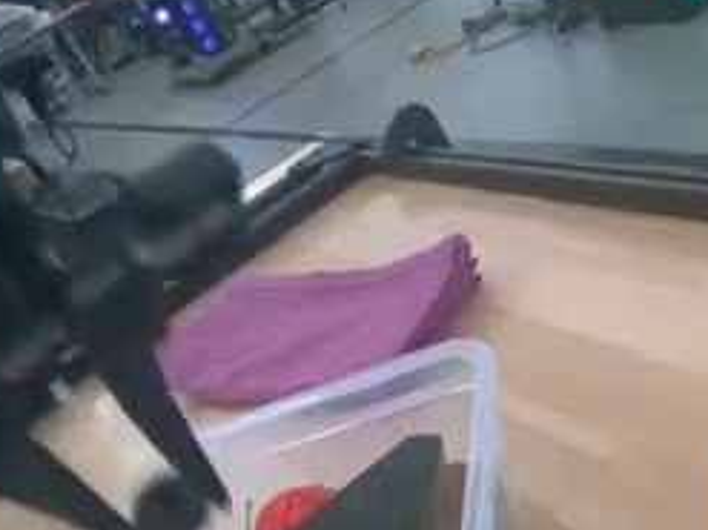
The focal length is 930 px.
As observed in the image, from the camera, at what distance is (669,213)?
0.534 meters

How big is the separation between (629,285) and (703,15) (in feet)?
10.272

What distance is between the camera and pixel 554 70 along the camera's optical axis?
141.01 inches

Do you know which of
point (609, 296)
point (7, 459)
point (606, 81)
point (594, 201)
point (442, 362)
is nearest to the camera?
point (7, 459)

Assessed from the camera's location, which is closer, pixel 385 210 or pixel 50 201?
pixel 50 201

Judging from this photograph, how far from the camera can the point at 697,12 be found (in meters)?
3.360

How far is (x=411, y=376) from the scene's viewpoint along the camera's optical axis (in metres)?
0.382

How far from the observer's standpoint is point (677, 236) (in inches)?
20.15

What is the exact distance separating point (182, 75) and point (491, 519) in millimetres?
4907

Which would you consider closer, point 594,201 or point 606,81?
point 594,201

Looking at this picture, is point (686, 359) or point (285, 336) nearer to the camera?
point (686, 359)

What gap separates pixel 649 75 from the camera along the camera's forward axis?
306.9 centimetres

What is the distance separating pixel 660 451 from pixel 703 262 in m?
0.144

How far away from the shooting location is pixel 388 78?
4518 millimetres

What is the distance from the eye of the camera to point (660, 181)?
0.542 metres

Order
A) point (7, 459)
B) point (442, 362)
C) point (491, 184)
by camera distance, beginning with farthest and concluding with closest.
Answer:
point (491, 184) > point (442, 362) > point (7, 459)

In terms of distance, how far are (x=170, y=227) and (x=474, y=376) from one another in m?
0.130

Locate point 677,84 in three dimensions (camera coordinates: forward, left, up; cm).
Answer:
(287.3, -102.7, 57.6)

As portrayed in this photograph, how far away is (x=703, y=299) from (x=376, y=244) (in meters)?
0.315

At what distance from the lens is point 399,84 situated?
172.30 inches

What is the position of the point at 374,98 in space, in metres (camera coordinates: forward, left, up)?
(4.364, -0.109, 0.755)

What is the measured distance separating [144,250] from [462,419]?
147mm

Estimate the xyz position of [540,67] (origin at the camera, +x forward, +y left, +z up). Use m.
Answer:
(3.695, -0.747, 0.785)
